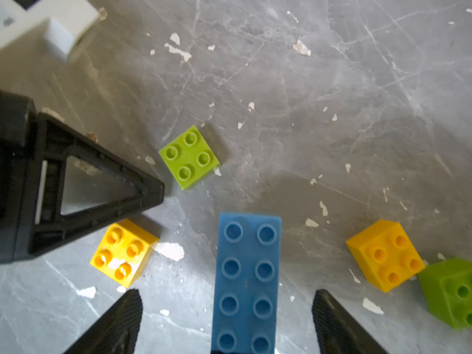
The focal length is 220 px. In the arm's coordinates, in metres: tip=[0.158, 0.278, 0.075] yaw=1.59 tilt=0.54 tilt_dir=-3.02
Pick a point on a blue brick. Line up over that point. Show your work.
Blue brick: pixel (247, 277)
Where the gripper would land: (224, 300)
Error right in the image ≈ 0.010 m
Error up in the image ≈ 0.010 m
Image right, in the arm's axes = (cos(yaw), sin(yaw)) = (cos(1.59), sin(1.59)) = (-0.019, 1.000)
Image up, in the arm's axes = (-sin(yaw), cos(yaw)) = (-1.000, -0.019)
Move = error right · image right + error up · image up = 0.010 · (-0.019, 1.000) + 0.010 · (-1.000, -0.019) = (-0.010, 0.010) m
New position = tip + move = (0.158, 0.278) + (-0.010, 0.010) = (0.148, 0.288) m
Distance to move = √((-0.010)² + 0.010²) = 0.014 m
Lined up already (within 0.02 m)? 0.014 < 0.02, so yes
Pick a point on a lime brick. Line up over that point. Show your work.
Lime brick: pixel (189, 155)
Where the gripper would land: (224, 300)
Error right in the image ≈ -0.028 m
Error up in the image ≈ 0.069 m
Image right, in the arm's axes = (cos(yaw), sin(yaw)) = (cos(1.59), sin(1.59)) = (-0.019, 1.000)
Image up, in the arm's axes = (-sin(yaw), cos(yaw)) = (-1.000, -0.019)
Move = error right · image right + error up · image up = -0.028 · (-0.019, 1.000) + 0.069 · (-1.000, -0.019) = (-0.068, -0.029) m
New position = tip + move = (0.158, 0.278) + (-0.068, -0.029) = (0.090, 0.249) m
Distance to move = √((-0.068)² + (-0.029)²) = 0.074 m
Lined up already (within 0.02 m)? 0.074 ≥ 0.02, so no
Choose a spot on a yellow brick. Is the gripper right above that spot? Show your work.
Yellow brick: pixel (124, 250)
Where the gripper would land: (224, 300)
Error right in the image ≈ -0.071 m
Error up in the image ≈ 0.007 m
Image right, in the arm's axes = (cos(yaw), sin(yaw)) = (cos(1.59), sin(1.59)) = (-0.019, 1.000)
Image up, in the arm's axes = (-sin(yaw), cos(yaw)) = (-1.000, -0.019)
Move = error right · image right + error up · image up = -0.071 · (-0.019, 1.000) + 0.007 · (-1.000, -0.019) = (-0.006, -0.071) m
New position = tip + move = (0.158, 0.278) + (-0.006, -0.071) = (0.152, 0.207) m
Distance to move = √((-0.006)² + (-0.071)²) = 0.071 m
Lined up (within 0.02 m)? 0.071 ≥ 0.02, so no
